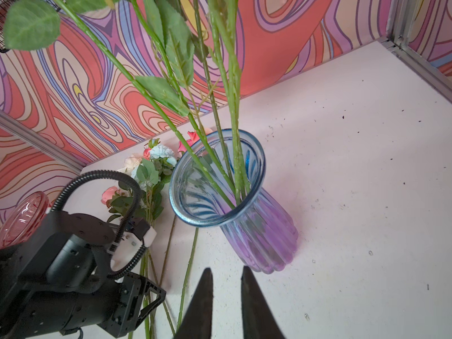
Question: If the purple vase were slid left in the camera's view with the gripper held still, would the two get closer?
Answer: Yes.

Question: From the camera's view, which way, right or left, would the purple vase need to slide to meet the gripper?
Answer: Left.

